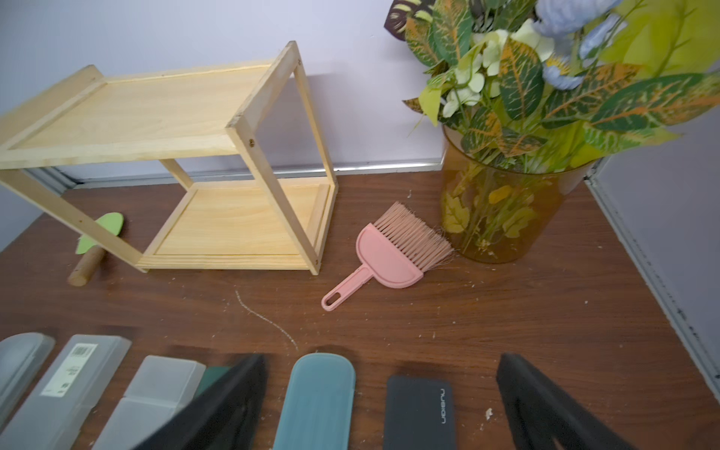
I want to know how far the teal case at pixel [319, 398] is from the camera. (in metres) About 0.283 m.
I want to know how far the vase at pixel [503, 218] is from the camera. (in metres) About 0.294 m.
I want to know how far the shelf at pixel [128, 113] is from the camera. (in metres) About 0.273 m.
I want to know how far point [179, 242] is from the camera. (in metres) About 0.423 m.
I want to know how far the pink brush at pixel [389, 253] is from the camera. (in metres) About 0.394 m.
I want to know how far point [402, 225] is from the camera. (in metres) About 0.424 m.
